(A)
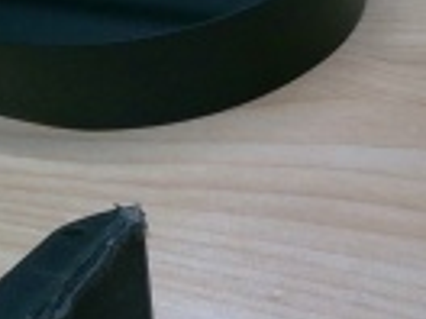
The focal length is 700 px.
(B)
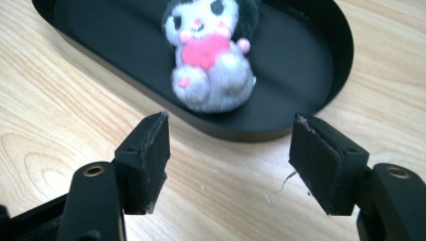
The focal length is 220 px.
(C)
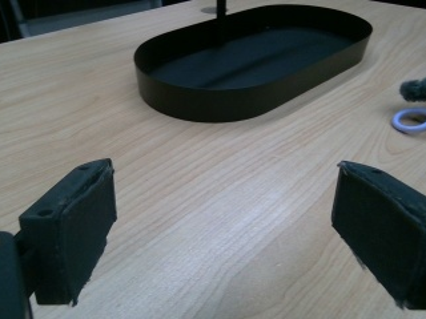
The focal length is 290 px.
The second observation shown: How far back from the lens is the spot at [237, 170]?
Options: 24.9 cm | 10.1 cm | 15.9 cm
15.9 cm
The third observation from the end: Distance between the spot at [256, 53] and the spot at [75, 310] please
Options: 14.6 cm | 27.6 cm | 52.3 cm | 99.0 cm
14.6 cm
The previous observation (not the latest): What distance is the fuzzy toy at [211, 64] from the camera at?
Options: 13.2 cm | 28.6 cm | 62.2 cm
13.2 cm
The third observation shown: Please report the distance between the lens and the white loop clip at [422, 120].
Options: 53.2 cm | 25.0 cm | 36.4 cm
25.0 cm
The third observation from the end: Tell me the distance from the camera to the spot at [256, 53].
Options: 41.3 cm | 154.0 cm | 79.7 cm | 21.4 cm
21.4 cm
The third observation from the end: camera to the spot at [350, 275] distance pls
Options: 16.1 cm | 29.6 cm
16.1 cm
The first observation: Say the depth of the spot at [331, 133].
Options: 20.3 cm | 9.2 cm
20.3 cm
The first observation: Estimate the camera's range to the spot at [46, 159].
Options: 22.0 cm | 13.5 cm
22.0 cm
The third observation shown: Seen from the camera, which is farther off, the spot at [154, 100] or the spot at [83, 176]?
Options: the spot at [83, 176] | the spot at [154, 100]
the spot at [154, 100]
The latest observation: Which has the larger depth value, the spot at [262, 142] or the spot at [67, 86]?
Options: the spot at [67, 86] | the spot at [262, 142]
the spot at [67, 86]
